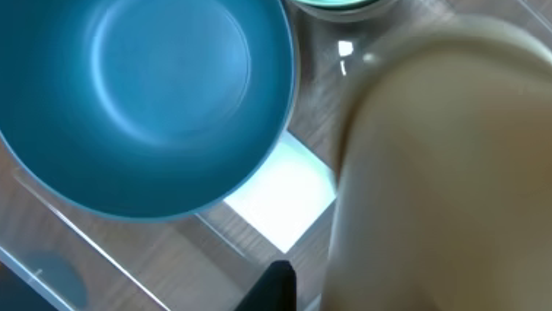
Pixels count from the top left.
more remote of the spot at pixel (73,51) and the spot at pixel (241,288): the spot at pixel (241,288)
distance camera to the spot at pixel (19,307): 35.9 centimetres
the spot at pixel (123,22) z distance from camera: 31.6 centimetres
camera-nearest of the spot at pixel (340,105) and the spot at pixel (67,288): the spot at pixel (67,288)
